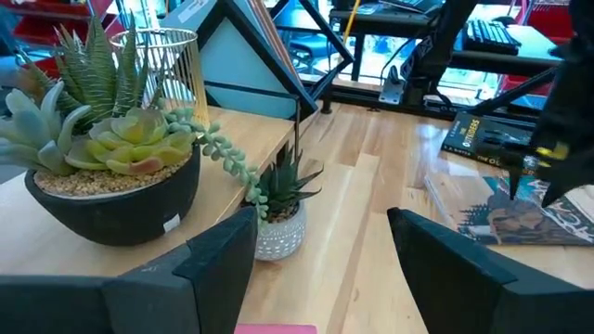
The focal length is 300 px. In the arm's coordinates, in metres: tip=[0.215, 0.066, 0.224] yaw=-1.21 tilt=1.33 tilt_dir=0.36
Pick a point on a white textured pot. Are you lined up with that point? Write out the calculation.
White textured pot: pixel (281, 236)
Going straight down, the gripper lands: below the image
Gap right in the image ≈ -0.035 m
Gap up in the image ≈ 0.177 m
Image right, in the arm's axes = (cos(yaw), sin(yaw)) = (cos(-1.21), sin(-1.21)) = (0.353, -0.936)
Image up, in the arm's axes = (-sin(yaw), cos(yaw)) = (0.936, 0.353)
Move = gap right · image right + gap up · image up = -0.035 · (0.353, -0.936) + 0.177 · (0.936, 0.353) = (0.153, 0.095) m
New position = tip + move = (0.215, 0.066) + (0.153, 0.095) = (0.368, 0.161) m
Distance to move = √(0.153² + 0.095²) = 0.180 m
Lined up (within 0.02 m)? 0.180 ≥ 0.02, so no
